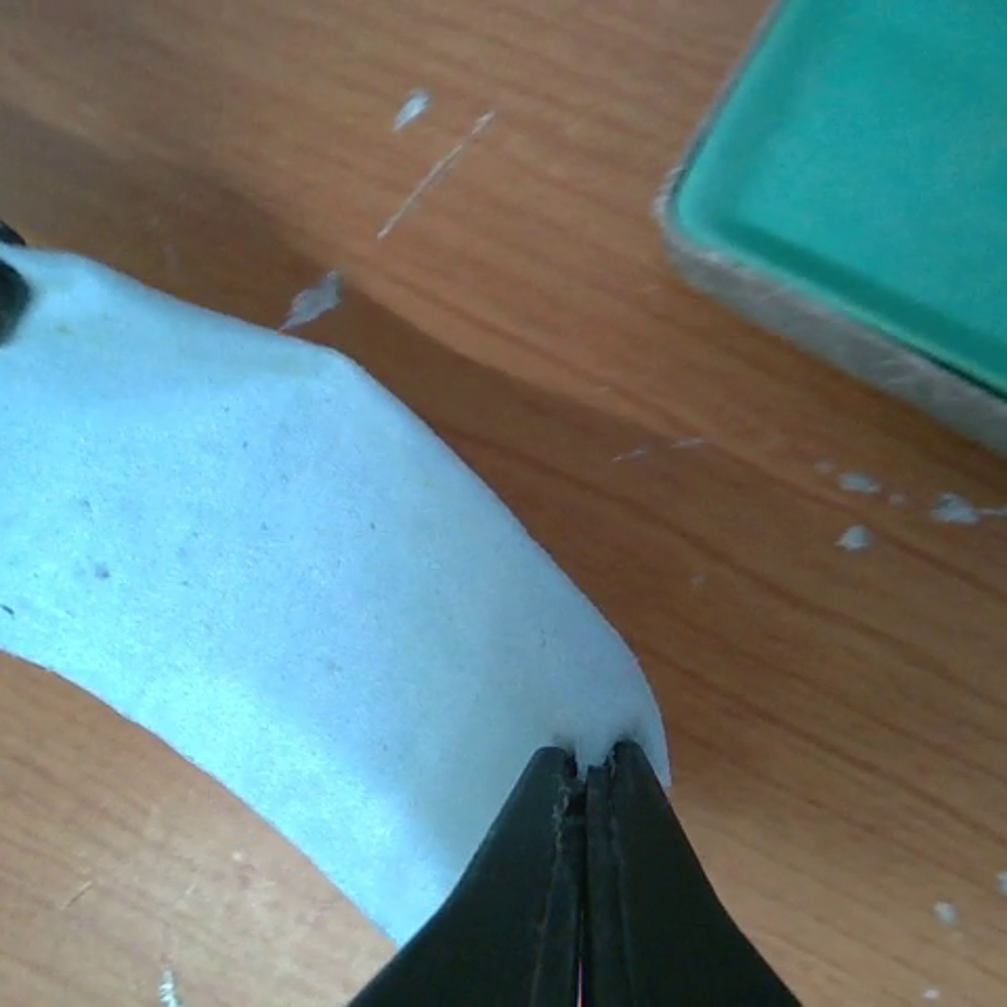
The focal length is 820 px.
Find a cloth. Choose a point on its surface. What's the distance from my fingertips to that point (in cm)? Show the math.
Where the fingertips would meet: at (591, 779), depth: about 9.6 cm
Cloth: at (223, 548), depth: about 10.7 cm
Forward = object depth - fingertip depth = 10.7 - 9.6 = 1.1 cm
Right of the fingertips: about -4.8 cm
Down from the fingertips: about -2.6 cm
Distance = sqrt(forward^2 + right^2 + down^2) = sqrt(1.1^2 + (-4.8)^2 + (-2.6)^2) = 5.6 cm
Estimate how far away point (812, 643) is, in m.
0.133
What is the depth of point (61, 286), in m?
0.111
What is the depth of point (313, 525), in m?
0.105
